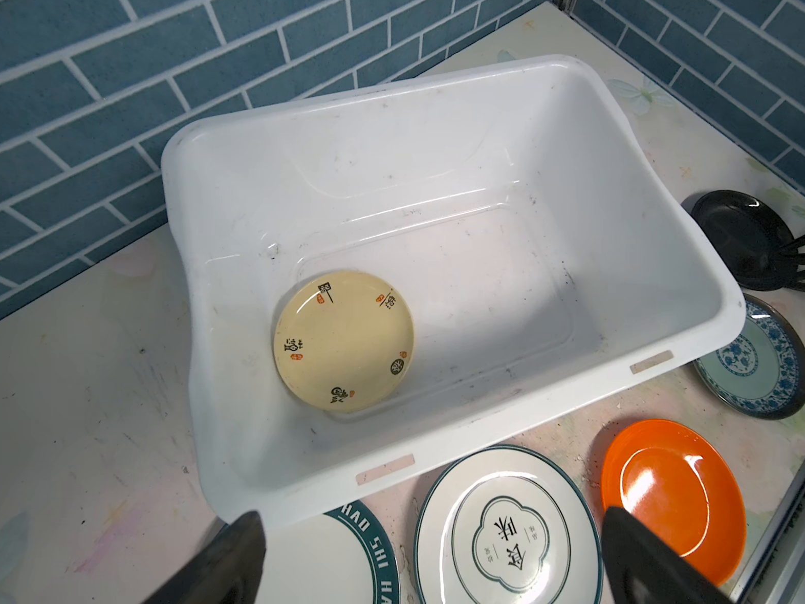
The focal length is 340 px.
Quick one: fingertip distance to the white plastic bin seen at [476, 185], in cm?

43.8 centimetres

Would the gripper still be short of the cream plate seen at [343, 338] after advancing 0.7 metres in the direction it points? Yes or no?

no

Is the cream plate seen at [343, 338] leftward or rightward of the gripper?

left

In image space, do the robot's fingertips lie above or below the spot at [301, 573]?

above

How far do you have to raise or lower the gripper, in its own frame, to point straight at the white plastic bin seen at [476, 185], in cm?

3.8 centimetres up

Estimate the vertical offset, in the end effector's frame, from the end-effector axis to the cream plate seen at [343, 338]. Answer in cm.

9.8 centimetres down

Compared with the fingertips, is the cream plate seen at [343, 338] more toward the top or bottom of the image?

top

